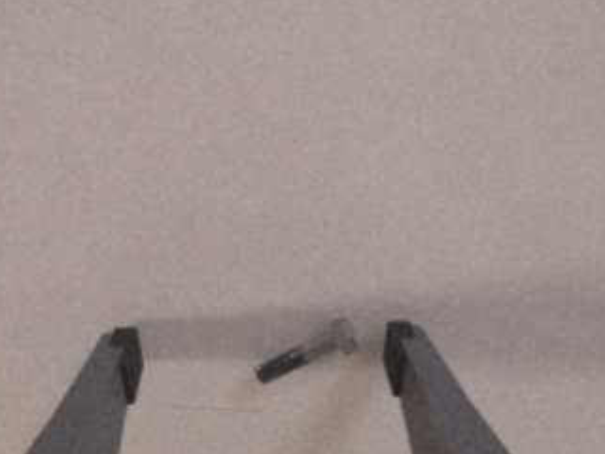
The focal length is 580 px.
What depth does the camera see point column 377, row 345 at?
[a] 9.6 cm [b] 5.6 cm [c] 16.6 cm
c

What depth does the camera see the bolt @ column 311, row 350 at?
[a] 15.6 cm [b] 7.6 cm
a

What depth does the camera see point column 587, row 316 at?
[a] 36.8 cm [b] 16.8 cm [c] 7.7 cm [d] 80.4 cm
b

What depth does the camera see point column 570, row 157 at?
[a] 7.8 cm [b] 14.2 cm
b

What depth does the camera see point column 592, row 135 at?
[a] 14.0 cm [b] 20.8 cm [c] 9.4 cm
a

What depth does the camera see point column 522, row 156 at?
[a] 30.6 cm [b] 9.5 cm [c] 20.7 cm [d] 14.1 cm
d

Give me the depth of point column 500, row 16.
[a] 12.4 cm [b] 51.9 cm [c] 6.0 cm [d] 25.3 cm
a

